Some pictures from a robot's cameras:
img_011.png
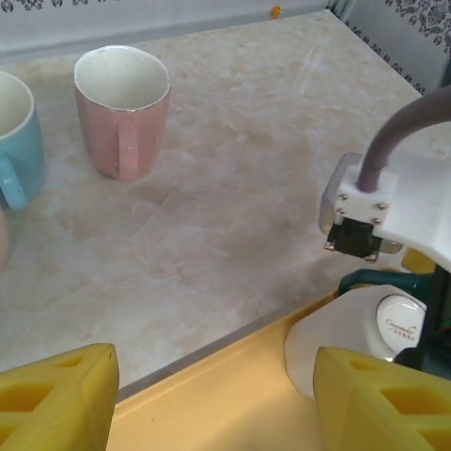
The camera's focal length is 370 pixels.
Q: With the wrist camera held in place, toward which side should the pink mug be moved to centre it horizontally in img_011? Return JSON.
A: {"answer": "right"}
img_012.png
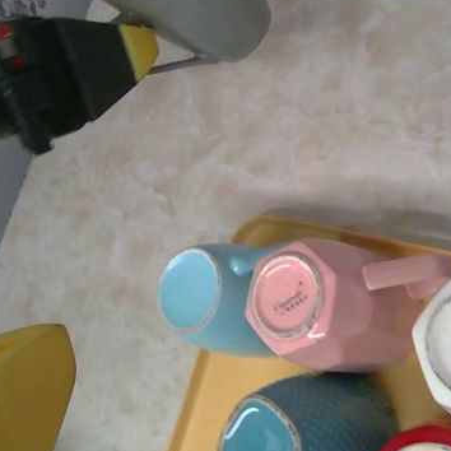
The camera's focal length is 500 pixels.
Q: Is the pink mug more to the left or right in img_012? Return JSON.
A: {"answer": "right"}
